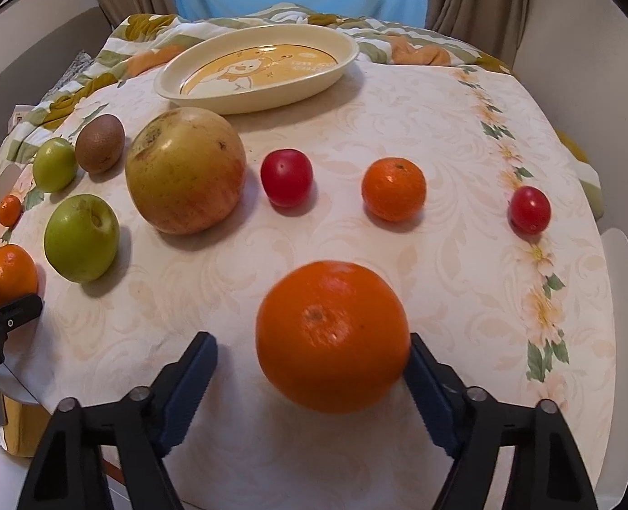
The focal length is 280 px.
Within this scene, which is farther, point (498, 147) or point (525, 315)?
point (498, 147)

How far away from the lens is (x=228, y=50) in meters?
0.27

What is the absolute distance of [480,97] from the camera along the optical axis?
0.754 feet

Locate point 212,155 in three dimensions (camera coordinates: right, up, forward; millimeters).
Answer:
(-48, 48, 120)

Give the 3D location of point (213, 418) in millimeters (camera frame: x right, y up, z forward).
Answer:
(-46, -75, 106)

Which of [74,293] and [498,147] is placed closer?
[74,293]

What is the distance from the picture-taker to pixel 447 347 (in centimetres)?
11.9

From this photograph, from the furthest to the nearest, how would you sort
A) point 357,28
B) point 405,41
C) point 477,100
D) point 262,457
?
point 357,28, point 405,41, point 477,100, point 262,457

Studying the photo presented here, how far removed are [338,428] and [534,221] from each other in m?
0.16

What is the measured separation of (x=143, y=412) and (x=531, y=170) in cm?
28.9

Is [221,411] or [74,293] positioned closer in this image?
[221,411]

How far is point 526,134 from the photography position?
0.20m

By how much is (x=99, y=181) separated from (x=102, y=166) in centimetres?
1.9

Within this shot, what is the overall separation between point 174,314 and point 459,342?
14.6 centimetres

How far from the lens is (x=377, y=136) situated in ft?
0.62

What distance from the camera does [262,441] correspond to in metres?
0.10

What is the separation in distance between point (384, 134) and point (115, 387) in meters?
0.24

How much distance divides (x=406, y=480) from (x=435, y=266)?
0.11 m

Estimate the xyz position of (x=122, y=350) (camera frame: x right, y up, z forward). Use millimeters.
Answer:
(-105, -52, 120)

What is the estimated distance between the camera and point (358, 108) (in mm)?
208

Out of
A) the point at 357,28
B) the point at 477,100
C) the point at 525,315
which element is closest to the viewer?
the point at 525,315

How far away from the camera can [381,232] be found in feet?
0.49

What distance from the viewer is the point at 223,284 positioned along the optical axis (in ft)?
0.45
